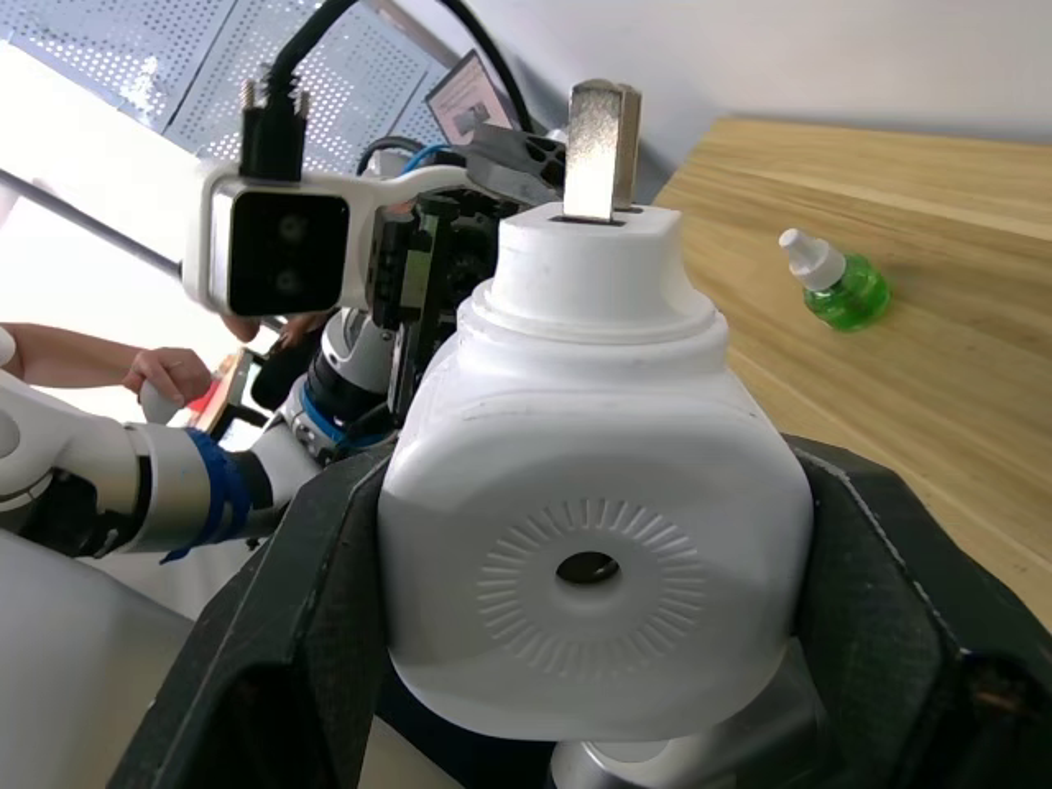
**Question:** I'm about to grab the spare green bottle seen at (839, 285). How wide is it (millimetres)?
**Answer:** 38 millimetres.

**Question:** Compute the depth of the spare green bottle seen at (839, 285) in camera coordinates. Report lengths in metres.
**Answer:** 0.387 metres.

